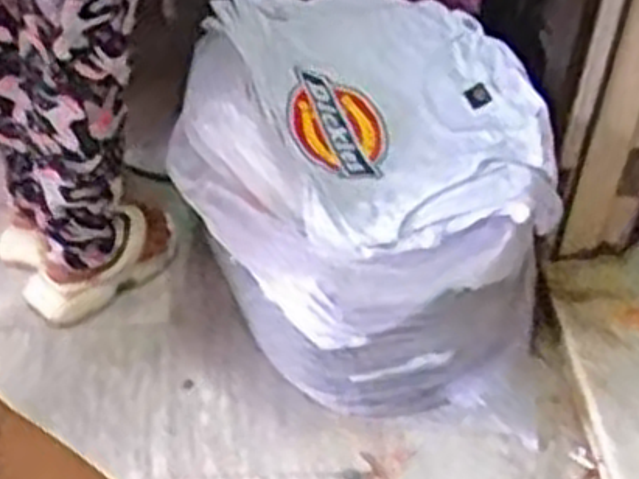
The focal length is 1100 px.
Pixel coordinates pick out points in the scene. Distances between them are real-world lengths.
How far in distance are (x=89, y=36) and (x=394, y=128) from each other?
1.389 feet

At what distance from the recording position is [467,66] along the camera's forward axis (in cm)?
160.7

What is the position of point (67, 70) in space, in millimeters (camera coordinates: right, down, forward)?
(-319, -212, 1408)

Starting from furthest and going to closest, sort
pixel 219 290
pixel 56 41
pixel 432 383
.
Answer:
pixel 219 290, pixel 432 383, pixel 56 41

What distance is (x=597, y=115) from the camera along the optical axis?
1606 millimetres

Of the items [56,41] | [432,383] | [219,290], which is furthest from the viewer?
[219,290]

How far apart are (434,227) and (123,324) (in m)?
0.569

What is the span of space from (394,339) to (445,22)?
1.662ft

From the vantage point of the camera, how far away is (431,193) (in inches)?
56.17

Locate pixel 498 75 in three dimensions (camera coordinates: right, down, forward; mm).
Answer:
(254, -232, 1594)

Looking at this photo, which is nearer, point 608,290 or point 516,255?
point 516,255

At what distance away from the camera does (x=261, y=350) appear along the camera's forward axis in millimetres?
1576

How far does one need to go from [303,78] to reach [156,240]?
0.369m

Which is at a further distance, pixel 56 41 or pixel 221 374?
pixel 221 374

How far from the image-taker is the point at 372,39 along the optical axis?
1599 millimetres

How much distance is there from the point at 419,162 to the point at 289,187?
19.2cm

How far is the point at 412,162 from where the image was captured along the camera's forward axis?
1473 mm

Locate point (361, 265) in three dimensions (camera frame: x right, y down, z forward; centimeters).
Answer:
(5.1, 3.2, 135.1)

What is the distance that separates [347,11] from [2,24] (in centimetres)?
48.9

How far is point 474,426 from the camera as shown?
1536 mm

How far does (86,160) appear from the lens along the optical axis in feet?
4.926

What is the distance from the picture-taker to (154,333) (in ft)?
5.497

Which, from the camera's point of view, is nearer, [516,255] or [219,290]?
[516,255]
